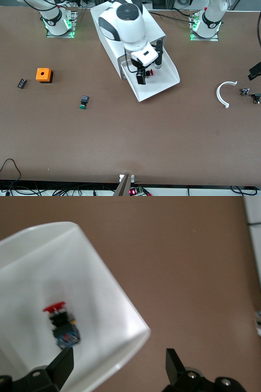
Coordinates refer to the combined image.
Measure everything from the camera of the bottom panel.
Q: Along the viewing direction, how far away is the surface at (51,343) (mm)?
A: 294 mm
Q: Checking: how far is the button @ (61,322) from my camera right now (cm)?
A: 28.9 cm
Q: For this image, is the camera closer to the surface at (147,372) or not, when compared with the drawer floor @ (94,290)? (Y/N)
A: N
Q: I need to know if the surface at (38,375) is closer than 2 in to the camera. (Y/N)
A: N
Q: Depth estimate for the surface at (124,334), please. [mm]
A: 315 mm
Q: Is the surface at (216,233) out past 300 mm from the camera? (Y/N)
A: Y
